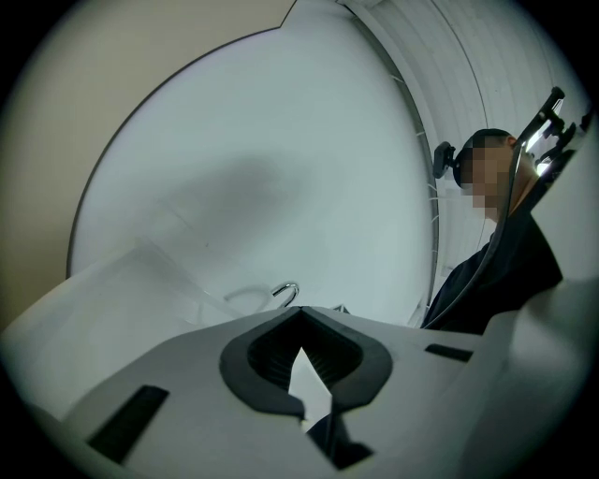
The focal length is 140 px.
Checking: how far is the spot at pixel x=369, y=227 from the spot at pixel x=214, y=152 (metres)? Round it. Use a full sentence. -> The spot at pixel x=369, y=227 and the spot at pixel x=214, y=152 are 0.79 metres apart.
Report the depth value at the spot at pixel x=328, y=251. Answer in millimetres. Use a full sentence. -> Looking through the camera, the spot at pixel x=328, y=251 is about 635 millimetres away.
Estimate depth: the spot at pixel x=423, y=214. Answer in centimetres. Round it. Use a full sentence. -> The camera is separated from the spot at pixel x=423, y=214 by 122 centimetres.
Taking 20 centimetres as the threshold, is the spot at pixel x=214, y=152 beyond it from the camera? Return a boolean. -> True
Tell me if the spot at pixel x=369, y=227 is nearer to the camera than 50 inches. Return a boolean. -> True
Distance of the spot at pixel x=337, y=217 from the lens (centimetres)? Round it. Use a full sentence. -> Measured from the camera, the spot at pixel x=337, y=217 is 62 centimetres away.
